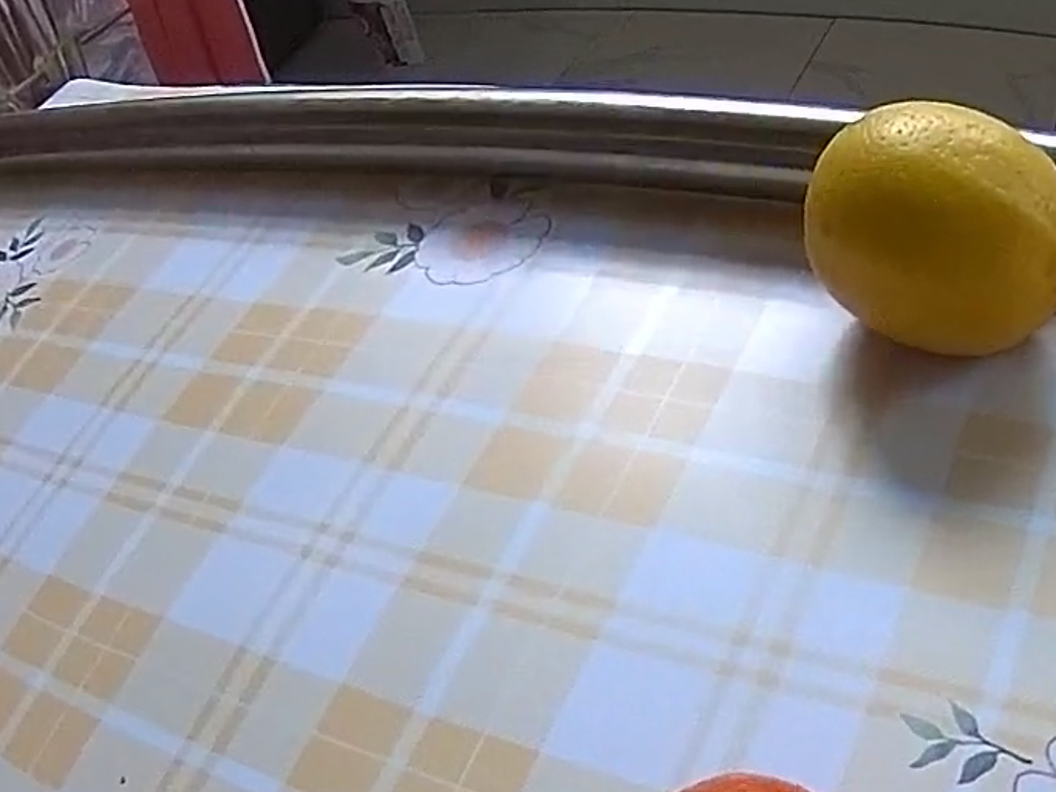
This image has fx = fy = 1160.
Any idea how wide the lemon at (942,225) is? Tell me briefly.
Something like 60 mm.
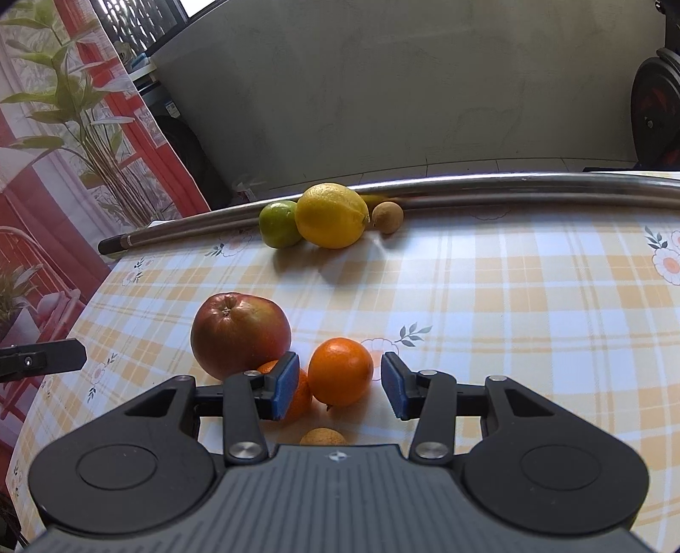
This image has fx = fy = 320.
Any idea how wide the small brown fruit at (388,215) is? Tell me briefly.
Something like 26 mm.
